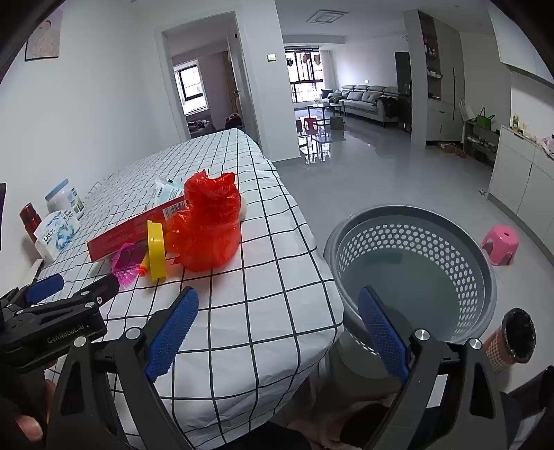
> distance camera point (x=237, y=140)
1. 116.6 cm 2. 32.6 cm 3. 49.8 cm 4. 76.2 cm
4.
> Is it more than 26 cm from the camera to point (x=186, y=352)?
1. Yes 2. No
2.
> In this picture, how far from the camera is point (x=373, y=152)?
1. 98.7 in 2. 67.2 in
1.
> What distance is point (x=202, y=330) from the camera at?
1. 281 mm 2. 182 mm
2.
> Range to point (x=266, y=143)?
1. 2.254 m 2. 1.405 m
1.
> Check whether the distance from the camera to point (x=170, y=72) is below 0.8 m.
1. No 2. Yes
1.
